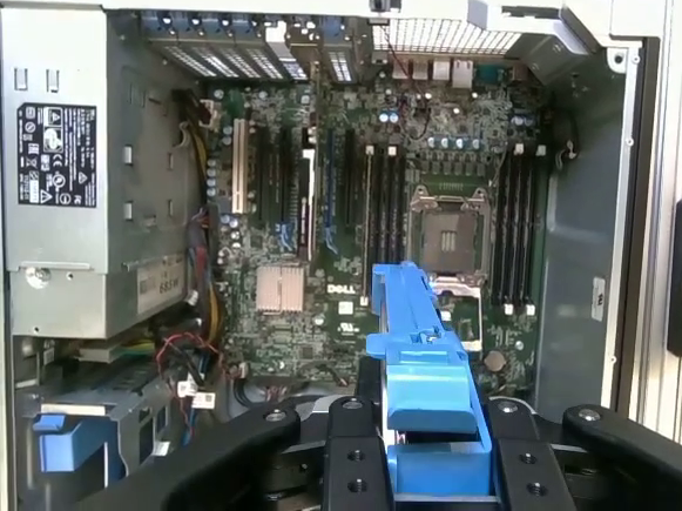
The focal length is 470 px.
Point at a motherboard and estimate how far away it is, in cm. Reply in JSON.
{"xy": [335, 181], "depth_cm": 44.4}
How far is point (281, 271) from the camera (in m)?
0.45
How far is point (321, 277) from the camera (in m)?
0.46
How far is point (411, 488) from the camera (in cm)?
9.8
